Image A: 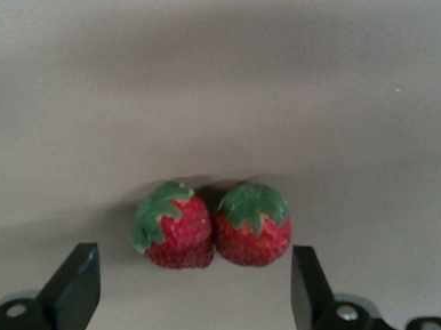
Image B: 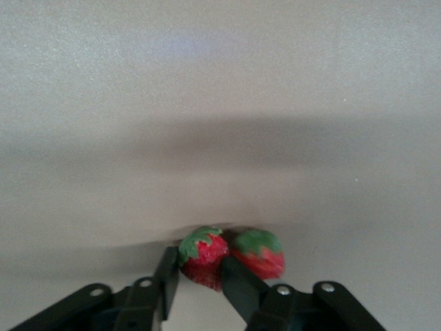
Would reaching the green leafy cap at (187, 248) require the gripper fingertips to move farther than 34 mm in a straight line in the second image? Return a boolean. false
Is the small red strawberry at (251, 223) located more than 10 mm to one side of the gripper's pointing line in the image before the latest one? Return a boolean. true
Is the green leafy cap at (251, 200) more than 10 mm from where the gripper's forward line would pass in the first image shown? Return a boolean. true
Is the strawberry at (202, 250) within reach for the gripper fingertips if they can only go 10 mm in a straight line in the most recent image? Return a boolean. false
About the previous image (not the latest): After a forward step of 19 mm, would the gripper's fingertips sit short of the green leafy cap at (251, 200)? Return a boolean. false
